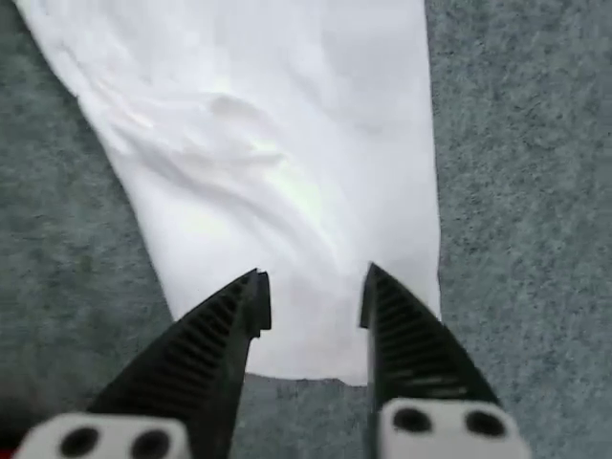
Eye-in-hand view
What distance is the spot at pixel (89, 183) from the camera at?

about 18.1 cm

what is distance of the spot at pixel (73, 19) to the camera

about 15.5 cm

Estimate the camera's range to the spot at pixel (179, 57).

about 16.4 cm

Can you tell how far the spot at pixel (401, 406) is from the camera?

about 7.8 cm

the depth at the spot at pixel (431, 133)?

about 19.3 cm

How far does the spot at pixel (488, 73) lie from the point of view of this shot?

about 18.5 cm

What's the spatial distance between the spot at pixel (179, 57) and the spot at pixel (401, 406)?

about 14.3 cm

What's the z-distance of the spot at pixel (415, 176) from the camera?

about 20.1 cm

